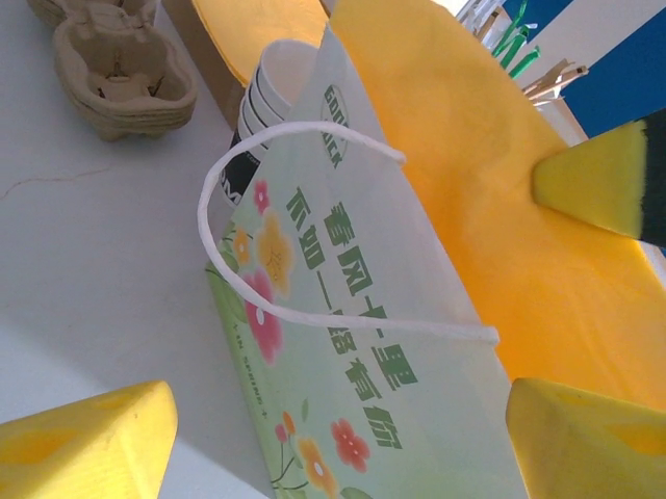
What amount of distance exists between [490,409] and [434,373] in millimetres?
23

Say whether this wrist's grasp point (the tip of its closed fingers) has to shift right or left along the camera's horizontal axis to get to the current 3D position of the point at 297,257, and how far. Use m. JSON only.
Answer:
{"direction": "left", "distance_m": 0.022}

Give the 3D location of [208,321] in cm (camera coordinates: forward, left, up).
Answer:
(35.8, 10.9, -6.4)

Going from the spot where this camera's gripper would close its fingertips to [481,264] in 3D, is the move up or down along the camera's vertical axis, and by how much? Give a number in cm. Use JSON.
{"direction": "up", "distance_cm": 2.9}

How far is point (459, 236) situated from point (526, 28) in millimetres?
501

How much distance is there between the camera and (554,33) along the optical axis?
69.5 cm

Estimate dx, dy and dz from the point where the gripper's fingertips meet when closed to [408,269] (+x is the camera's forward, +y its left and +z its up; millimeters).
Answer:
(62, -27, 27)

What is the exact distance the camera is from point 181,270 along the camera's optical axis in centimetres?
36.6

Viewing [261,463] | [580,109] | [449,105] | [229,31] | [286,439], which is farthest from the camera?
[580,109]

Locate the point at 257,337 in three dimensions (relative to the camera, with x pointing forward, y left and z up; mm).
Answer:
(296, 55, -64)

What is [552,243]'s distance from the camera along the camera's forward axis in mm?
143

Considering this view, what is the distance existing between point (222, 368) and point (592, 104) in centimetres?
69.3

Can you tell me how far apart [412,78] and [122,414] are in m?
0.150

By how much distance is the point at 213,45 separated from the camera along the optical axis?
0.441m

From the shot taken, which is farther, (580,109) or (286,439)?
(580,109)

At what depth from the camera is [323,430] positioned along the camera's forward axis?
0.235 metres

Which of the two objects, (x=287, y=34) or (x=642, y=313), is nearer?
(x=642, y=313)

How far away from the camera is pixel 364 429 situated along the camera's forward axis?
200mm

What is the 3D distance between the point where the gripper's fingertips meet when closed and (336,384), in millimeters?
123

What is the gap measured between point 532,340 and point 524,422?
57 mm

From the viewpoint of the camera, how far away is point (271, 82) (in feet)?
0.974

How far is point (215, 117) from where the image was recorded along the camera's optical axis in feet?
1.521

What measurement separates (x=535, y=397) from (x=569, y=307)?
0.070 metres

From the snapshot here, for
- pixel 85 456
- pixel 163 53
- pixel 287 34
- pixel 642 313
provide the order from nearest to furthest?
pixel 85 456
pixel 642 313
pixel 163 53
pixel 287 34

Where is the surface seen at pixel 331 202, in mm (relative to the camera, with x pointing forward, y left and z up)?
(193, 1, 22)

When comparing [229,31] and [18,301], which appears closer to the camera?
[18,301]

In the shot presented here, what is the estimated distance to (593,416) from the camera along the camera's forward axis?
0.071m
